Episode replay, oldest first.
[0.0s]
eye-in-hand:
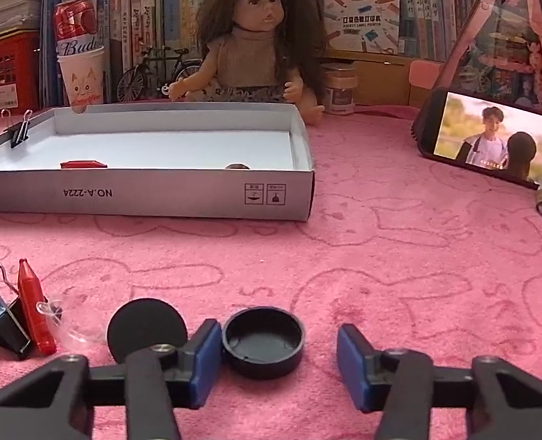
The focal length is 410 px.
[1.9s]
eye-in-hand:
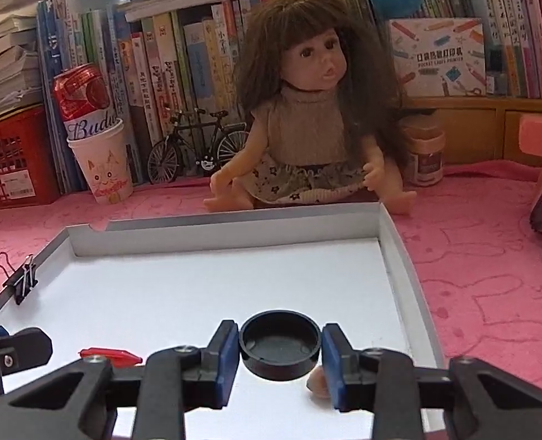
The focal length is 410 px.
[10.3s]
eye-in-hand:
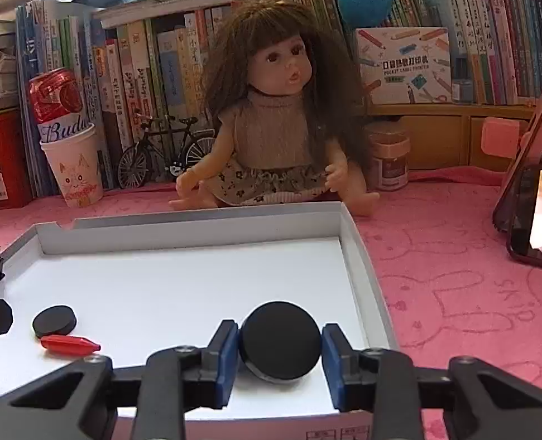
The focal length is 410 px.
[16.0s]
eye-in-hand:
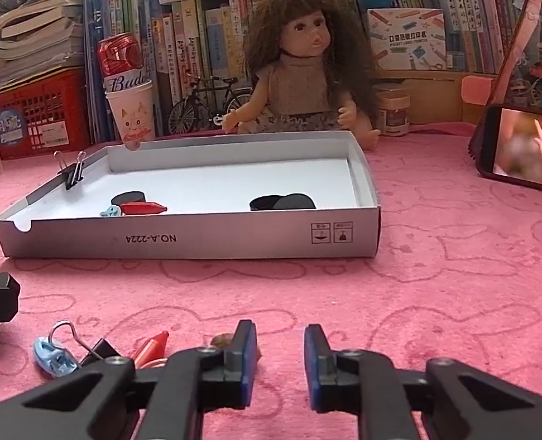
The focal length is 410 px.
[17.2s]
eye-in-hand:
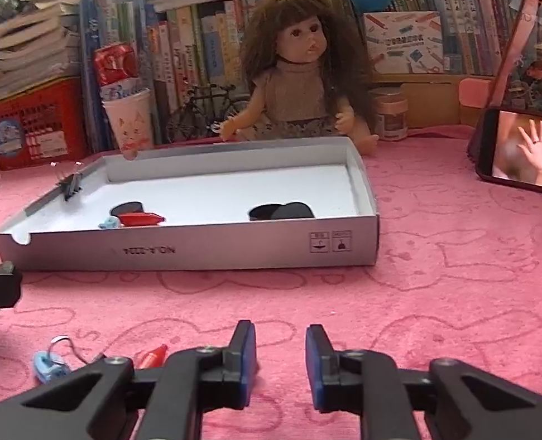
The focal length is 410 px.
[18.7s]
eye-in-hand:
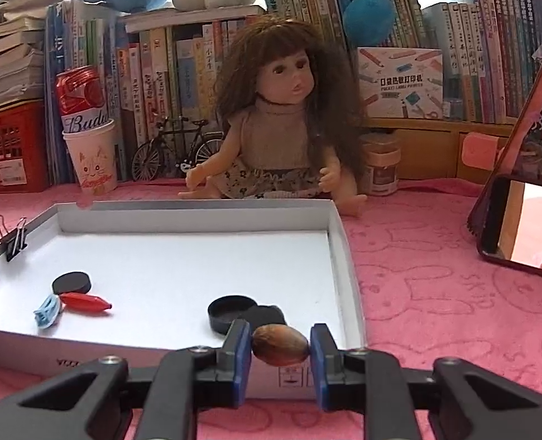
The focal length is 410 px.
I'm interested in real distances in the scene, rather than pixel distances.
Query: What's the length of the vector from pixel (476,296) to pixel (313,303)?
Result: My estimate is 12.9 cm.
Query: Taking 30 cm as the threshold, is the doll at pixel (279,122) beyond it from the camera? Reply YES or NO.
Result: YES.
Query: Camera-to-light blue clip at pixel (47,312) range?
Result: The light blue clip at pixel (47,312) sits about 26.0 cm away.
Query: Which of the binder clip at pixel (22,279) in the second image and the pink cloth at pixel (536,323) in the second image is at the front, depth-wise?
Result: The pink cloth is nearer.
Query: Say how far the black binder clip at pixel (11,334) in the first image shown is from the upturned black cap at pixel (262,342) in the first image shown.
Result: About 11.3 cm, straight-line.
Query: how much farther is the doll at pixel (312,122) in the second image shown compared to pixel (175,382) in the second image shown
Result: Close to 34.2 cm.
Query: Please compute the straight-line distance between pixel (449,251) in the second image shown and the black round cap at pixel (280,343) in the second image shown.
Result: approx 23.4 cm
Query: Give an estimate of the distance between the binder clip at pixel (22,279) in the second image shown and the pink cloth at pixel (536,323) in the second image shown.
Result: About 38.8 cm, straight-line.
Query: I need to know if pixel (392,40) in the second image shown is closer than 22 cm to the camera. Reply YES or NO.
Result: NO.
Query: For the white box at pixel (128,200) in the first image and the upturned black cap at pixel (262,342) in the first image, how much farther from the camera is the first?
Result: Looks like 11.4 cm.
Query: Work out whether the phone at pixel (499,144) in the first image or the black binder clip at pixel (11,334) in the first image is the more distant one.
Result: That's the phone.
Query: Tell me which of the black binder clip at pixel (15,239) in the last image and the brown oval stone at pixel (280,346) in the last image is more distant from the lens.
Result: The more distant is the black binder clip.
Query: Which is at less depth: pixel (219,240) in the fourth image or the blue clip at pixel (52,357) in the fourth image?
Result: Pretty sure it's the blue clip at pixel (52,357) in the fourth image.
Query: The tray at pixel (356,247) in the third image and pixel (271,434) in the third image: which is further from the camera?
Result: That would be the tray at pixel (356,247) in the third image.
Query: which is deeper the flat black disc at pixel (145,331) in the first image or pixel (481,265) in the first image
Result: Probably pixel (481,265) in the first image.
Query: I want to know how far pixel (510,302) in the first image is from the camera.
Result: I'd say 19.9 cm.
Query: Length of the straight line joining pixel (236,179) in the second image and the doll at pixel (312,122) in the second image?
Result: Close to 9.9 cm.
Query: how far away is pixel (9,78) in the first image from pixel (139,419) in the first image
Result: Roughly 76.0 cm.
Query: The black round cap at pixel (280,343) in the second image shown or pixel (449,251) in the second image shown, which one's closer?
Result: The black round cap at pixel (280,343) in the second image shown is closer.
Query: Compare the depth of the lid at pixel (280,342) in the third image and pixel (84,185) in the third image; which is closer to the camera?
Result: The lid at pixel (280,342) in the third image is the nearer one.
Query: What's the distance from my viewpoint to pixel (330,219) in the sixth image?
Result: It's roughly 39.7 cm from the lens.
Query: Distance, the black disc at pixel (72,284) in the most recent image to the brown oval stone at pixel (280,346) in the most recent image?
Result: About 24.1 cm.
